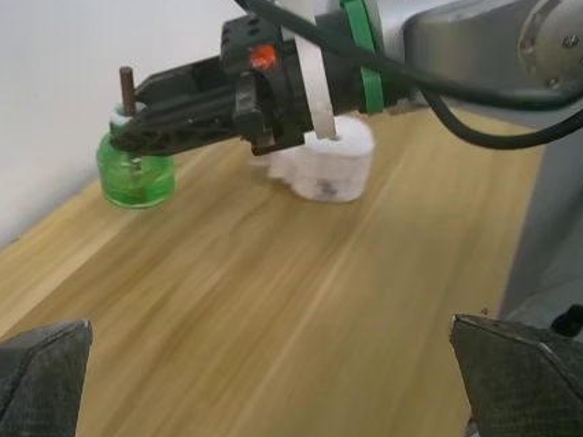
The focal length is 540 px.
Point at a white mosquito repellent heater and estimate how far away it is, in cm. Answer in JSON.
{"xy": [328, 169], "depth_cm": 37.6}
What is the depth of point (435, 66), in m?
0.23
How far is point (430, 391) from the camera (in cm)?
28.2
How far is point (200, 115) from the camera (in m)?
0.26
